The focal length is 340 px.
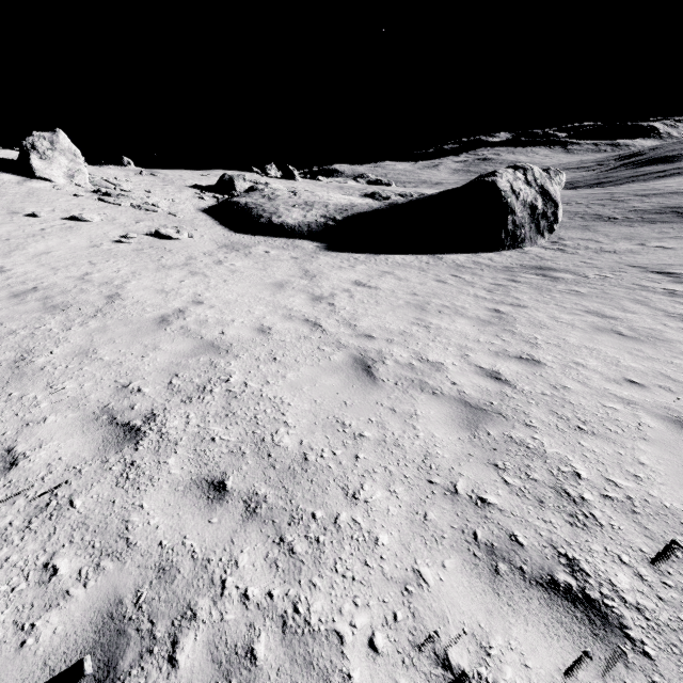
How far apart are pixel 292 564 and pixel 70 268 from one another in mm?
11458

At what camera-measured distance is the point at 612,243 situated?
848 inches

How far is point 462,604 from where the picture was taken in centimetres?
221

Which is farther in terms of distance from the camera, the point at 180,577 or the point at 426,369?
the point at 426,369

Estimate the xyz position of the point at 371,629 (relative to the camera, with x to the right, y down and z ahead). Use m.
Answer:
(0.18, 1.74, 2.07)

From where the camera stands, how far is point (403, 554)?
2.50 meters

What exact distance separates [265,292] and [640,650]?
872cm

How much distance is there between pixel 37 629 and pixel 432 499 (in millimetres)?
2766

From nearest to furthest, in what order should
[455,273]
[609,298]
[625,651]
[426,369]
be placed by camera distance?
[625,651], [426,369], [609,298], [455,273]

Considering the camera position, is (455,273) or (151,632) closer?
(151,632)

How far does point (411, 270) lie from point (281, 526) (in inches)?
515

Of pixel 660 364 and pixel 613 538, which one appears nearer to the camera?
pixel 613 538

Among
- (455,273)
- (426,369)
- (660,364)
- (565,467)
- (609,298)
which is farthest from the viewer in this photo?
(455,273)

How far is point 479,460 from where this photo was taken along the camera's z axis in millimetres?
3422

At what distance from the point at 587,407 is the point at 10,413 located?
693 centimetres

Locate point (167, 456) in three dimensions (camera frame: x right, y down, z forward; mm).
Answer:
(-1703, 1120, 3334)

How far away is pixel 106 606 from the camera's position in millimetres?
2129

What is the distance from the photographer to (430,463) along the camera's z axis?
3361 millimetres

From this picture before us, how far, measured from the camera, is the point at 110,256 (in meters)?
11.8

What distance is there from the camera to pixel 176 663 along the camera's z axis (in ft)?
6.20

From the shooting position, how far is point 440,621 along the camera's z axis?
2115 mm

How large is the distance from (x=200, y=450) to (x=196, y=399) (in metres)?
0.98

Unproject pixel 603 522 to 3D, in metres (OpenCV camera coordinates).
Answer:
(2.15, 1.48, 2.80)
